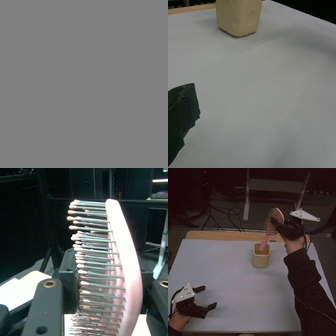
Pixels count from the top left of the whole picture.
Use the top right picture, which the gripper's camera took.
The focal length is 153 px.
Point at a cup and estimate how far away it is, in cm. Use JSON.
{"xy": [239, 16], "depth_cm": 31.3}
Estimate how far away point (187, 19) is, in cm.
38.6
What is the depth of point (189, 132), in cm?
16.8
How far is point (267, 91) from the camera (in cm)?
23.5
